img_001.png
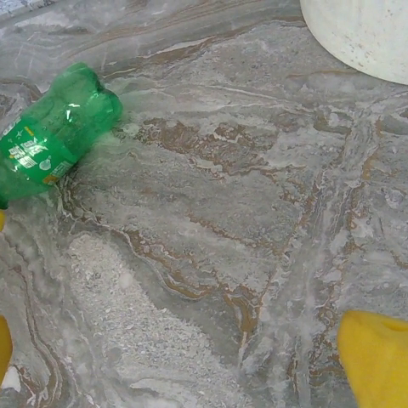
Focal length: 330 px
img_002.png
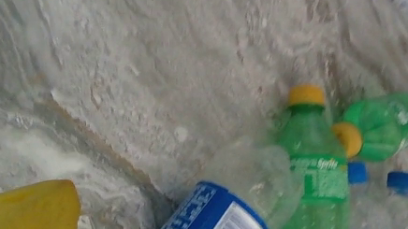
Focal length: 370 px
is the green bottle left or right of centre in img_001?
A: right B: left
B: left
